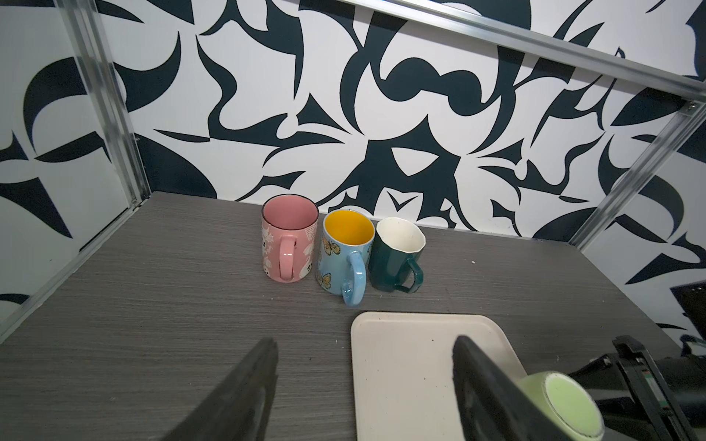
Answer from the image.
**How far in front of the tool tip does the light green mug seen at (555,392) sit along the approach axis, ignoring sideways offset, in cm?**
9.3

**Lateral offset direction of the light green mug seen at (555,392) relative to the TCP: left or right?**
right

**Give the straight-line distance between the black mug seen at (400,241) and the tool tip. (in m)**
0.361

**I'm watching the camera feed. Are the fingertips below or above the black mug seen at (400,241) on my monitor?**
below

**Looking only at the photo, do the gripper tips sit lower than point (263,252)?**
yes

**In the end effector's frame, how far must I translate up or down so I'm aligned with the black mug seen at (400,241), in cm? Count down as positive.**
15.8

